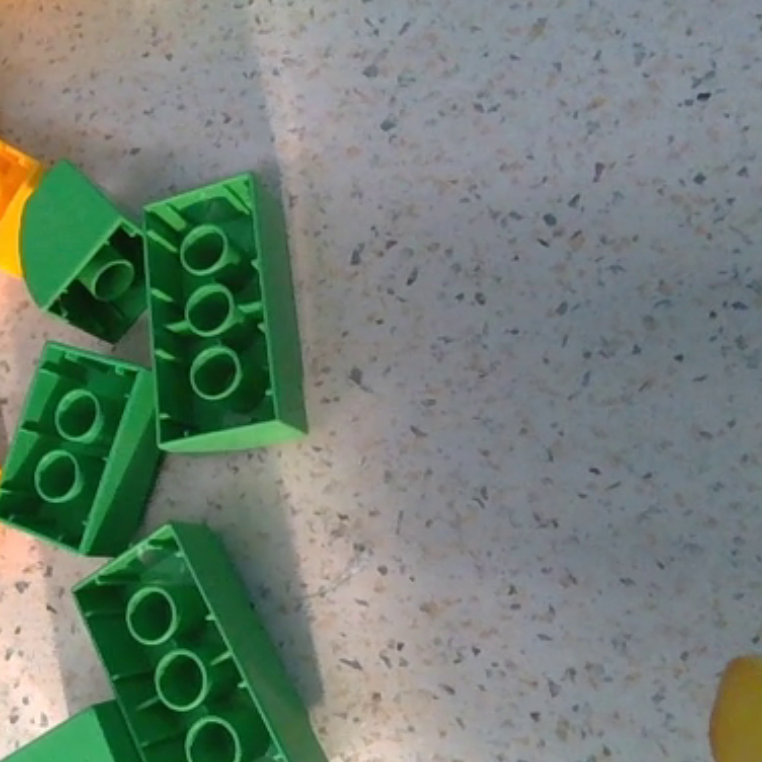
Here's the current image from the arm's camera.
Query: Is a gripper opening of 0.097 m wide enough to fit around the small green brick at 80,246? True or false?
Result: true
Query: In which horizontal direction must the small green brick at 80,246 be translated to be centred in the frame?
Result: right
